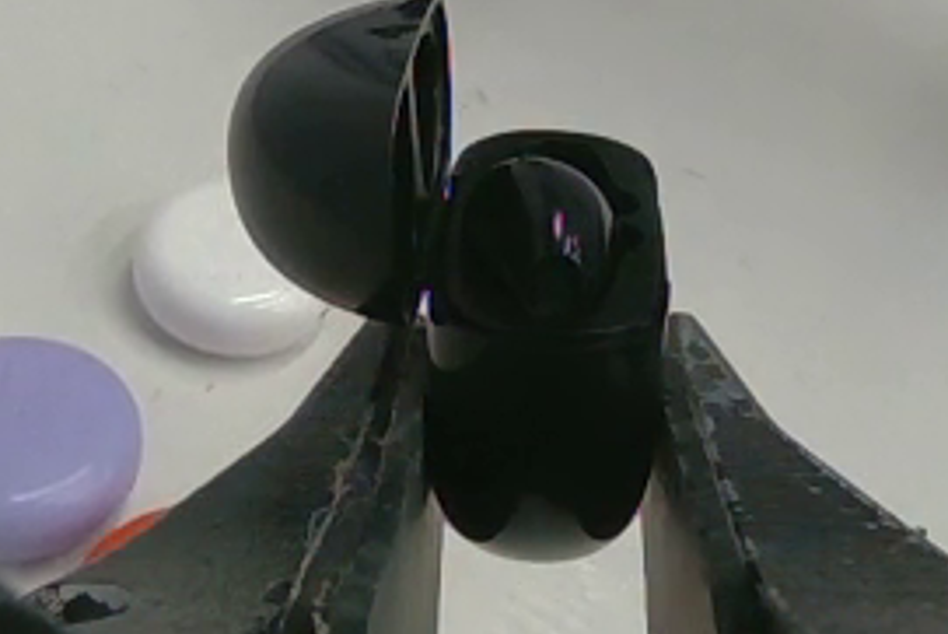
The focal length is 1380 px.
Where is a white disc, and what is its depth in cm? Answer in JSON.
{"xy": [208, 288], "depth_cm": 31.7}
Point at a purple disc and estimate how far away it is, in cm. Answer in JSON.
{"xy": [22, 429], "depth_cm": 27.5}
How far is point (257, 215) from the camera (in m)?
0.112
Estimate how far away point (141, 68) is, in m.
0.389
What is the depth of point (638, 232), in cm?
11.4
